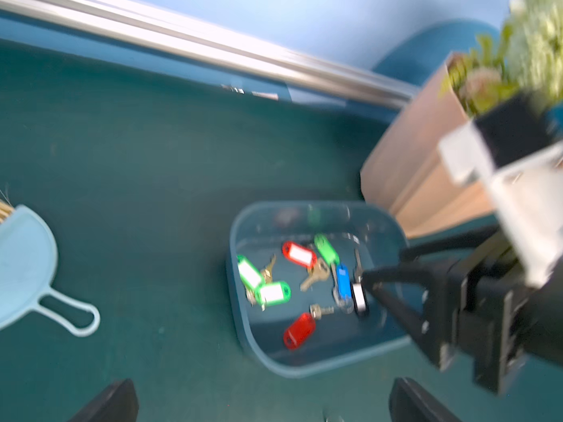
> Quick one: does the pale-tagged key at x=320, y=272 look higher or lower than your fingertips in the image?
higher
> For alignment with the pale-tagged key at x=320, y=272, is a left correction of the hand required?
no
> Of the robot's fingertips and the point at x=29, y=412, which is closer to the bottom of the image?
the point at x=29, y=412
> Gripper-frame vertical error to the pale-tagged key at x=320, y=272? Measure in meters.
0.121 m down
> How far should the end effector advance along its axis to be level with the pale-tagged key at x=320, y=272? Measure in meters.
0.227 m
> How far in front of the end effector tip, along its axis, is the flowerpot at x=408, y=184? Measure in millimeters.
286 mm
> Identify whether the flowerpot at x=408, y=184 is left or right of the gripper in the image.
right
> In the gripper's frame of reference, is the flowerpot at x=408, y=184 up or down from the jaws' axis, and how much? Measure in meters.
0.030 m down
